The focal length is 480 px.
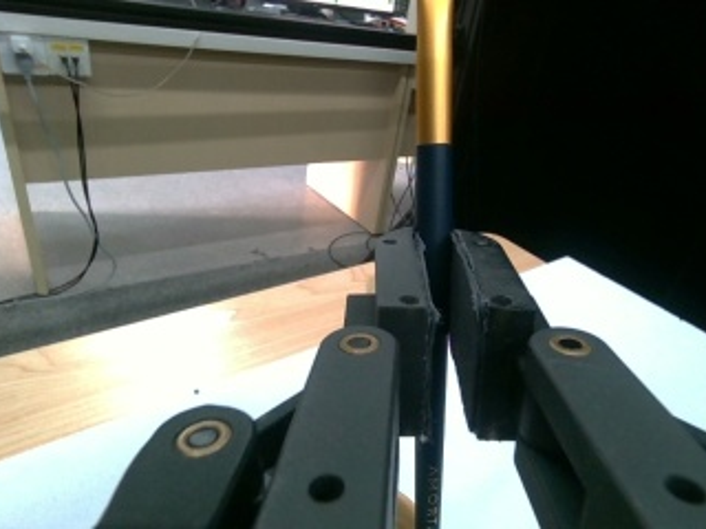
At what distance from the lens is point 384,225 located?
201.1 cm

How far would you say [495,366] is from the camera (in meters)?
0.08

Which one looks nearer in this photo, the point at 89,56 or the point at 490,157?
the point at 89,56

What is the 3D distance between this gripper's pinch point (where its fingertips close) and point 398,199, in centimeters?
194.2

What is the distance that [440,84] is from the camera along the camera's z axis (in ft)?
0.28

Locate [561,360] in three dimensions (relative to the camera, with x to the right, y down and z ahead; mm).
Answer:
(30, 14, 67)

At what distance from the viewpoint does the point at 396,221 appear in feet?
6.64

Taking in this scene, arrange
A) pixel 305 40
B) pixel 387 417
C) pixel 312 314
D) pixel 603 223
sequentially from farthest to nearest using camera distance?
pixel 305 40 → pixel 603 223 → pixel 312 314 → pixel 387 417

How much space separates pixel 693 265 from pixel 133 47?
4.456 feet

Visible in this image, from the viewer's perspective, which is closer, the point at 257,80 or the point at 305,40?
the point at 305,40

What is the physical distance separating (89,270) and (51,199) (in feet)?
1.25

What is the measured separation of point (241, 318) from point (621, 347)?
0.30m

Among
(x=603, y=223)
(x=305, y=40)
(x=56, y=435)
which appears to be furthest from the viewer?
(x=305, y=40)

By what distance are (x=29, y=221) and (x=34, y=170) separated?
157mm

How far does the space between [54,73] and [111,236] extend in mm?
692

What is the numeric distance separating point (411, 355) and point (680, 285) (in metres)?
1.06

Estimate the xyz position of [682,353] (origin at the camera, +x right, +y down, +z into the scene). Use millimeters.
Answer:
(273, 74, 376)

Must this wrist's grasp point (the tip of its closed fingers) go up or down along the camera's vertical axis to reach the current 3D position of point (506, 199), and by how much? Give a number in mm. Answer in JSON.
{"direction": "up", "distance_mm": 184}

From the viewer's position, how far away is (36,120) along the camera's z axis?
118.8cm

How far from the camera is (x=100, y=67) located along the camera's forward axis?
1.20m

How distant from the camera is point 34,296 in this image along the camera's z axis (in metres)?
1.41

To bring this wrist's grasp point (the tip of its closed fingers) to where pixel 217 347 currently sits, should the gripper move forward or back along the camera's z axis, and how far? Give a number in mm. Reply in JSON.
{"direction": "forward", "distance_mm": 234}

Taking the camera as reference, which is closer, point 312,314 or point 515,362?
point 515,362

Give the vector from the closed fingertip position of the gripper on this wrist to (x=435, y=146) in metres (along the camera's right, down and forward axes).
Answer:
(-0.003, -0.023, -0.024)

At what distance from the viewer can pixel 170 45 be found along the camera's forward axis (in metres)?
1.22

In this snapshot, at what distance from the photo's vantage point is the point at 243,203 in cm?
210.0

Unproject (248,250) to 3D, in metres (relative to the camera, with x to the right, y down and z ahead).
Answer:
(-0.376, -0.052, 1.773)
